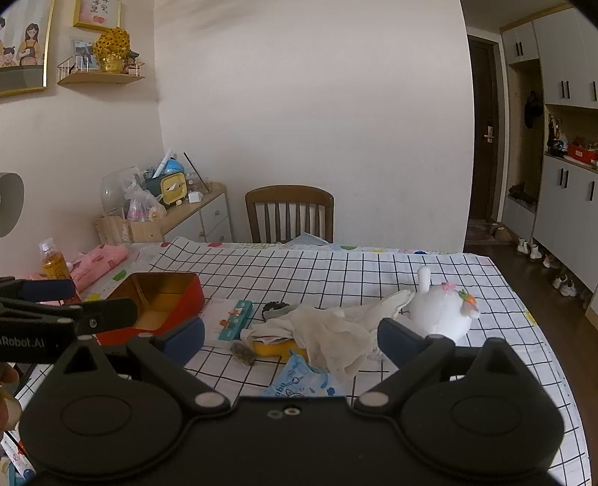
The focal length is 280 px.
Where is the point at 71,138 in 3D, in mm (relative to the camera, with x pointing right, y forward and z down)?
(-846, 737, -446)

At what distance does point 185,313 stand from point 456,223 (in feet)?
4.456

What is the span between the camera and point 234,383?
0.363 m

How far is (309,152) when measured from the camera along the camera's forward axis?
1.264m

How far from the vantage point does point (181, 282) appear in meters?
0.553

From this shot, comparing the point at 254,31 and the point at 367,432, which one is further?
the point at 254,31

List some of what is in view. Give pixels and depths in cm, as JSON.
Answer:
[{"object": "crumpled white cloth", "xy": [329, 329], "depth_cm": 37.3}, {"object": "blue tissue pack", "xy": [299, 380], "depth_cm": 33.7}, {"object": "small book", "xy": [230, 314], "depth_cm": 47.7}, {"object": "bottle", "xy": [54, 261], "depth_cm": 48.3}, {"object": "white plush toy", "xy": [439, 310], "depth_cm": 36.3}]

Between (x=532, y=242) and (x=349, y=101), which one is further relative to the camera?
(x=532, y=242)

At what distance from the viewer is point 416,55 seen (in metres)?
0.948

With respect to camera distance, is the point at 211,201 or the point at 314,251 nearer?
the point at 314,251

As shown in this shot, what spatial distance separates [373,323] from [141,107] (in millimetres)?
1425

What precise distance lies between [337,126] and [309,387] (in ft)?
3.818

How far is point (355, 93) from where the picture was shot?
1.096 meters

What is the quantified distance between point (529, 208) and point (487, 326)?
2523 millimetres

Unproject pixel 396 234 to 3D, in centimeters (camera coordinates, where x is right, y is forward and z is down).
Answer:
(53.2, 137.0, -10.6)

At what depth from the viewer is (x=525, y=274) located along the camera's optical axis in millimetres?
1721

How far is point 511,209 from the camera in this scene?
2.240m

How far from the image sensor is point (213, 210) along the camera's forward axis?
1.268 meters
